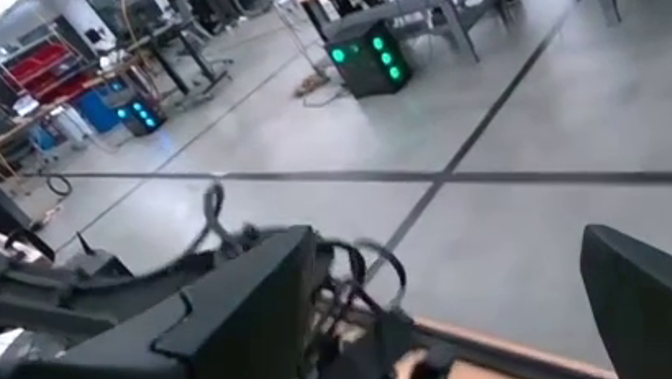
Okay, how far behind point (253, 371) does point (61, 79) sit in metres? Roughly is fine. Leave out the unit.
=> 5.5
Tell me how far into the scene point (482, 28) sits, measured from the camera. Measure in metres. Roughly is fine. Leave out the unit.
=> 3.9
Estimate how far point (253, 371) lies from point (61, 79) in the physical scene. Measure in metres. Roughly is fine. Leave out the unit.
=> 6.2
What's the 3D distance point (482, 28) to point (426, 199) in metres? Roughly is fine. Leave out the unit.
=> 2.0
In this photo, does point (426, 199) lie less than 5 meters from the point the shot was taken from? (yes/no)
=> yes
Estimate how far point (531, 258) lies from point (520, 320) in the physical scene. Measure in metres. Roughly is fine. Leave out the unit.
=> 0.3
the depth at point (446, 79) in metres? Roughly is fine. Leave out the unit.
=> 3.5
